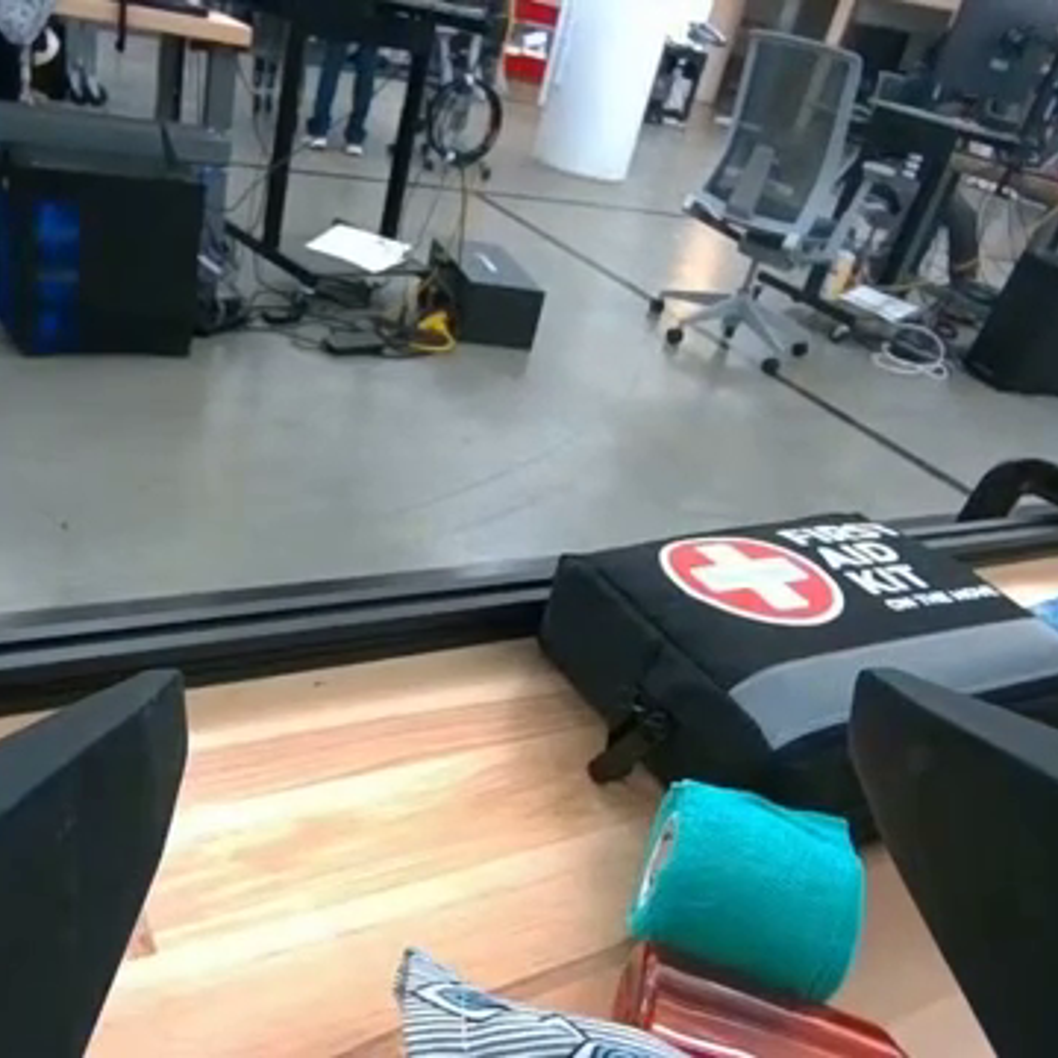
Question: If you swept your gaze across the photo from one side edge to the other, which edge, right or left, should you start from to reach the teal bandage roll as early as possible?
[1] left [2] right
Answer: [2] right

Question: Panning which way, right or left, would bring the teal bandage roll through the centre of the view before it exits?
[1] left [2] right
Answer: [2] right

